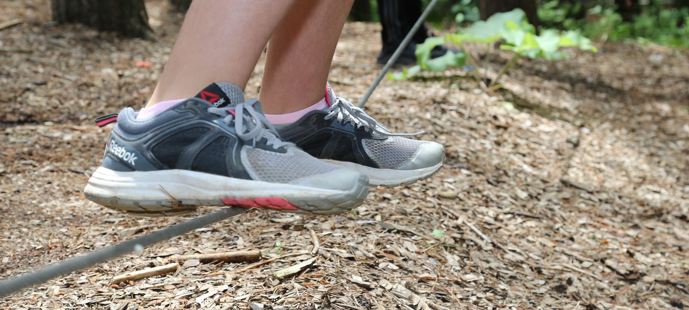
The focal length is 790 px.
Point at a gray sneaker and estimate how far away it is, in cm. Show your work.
Location: (214, 162)
Endpoints: (105, 153), (367, 178)
Apparent size = sqrt((367 - 105)**2 + (178 - 153)**2) = 263 px
Actual size ~ 24.0 cm
Depth = focal length * actual size / apparent size = 790 * 24.0 / 263 = 72.1 cm
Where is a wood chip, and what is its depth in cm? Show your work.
Location: (294, 269)
Endpoints: (272, 276), (315, 260)
Apparent size = sqrt((315 - 272)**2 + (276 - 260)**2) = 46 px
Actual size ~ 5.1 cm
Depth = focal length * actual size / apparent size = 790 * 5.1 / 46 = 87.6 cm
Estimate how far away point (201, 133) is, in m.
0.72
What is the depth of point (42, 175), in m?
1.09
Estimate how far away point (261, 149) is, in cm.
72.8
